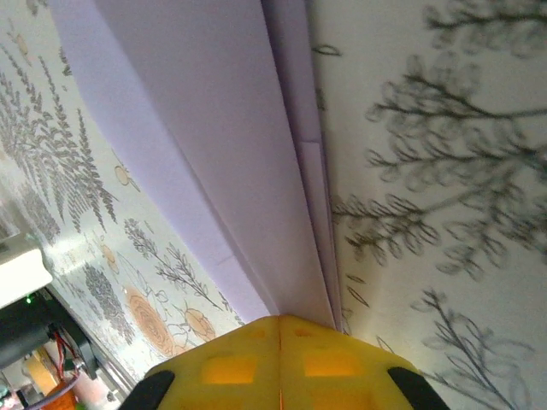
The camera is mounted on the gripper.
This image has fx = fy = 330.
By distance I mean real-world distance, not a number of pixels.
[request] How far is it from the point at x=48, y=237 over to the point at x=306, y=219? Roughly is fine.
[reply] In the real scene, the point at x=48, y=237 and the point at x=306, y=219 are separated by 26 cm, point to point.
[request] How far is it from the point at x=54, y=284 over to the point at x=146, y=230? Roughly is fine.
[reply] In the real scene, the point at x=54, y=284 and the point at x=146, y=230 are separated by 27 cm, point to point.
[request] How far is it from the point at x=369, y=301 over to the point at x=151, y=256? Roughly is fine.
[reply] In the real scene, the point at x=369, y=301 and the point at x=151, y=256 are separated by 10 cm, point to point.
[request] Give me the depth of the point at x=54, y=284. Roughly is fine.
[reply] From the viewpoint of this photo, the point at x=54, y=284 is 33 cm away.
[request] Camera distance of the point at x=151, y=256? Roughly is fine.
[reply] The point at x=151, y=256 sits 14 cm from the camera.
